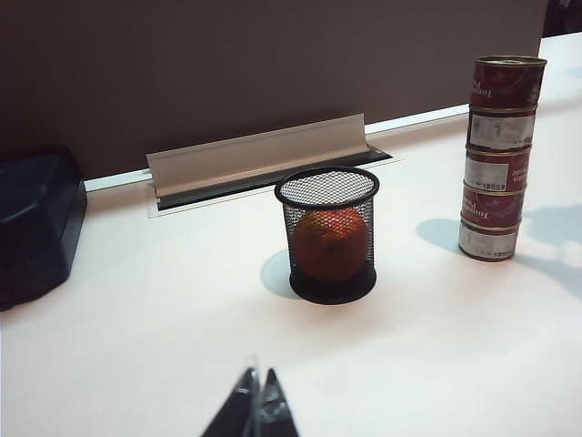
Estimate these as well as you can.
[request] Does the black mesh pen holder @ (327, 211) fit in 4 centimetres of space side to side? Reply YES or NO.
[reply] NO.
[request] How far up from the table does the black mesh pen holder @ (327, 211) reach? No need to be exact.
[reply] ~10 centimetres.
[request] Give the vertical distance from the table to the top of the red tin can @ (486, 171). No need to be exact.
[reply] ~10 centimetres.
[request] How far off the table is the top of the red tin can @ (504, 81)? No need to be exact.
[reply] ~18 centimetres.
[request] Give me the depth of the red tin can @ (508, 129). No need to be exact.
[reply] ~34 centimetres.
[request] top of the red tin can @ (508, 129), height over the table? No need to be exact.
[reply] ~14 centimetres.
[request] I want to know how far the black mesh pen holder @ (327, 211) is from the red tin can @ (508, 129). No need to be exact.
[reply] ~16 centimetres.
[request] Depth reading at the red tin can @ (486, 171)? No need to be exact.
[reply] ~36 centimetres.
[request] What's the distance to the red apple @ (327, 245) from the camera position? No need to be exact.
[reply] ~34 centimetres.
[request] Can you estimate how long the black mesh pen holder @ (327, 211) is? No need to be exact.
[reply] ~13 centimetres.
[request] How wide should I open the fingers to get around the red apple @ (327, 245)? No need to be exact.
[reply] ~7 centimetres.
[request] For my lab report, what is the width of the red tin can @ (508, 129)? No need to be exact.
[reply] ~3 centimetres.
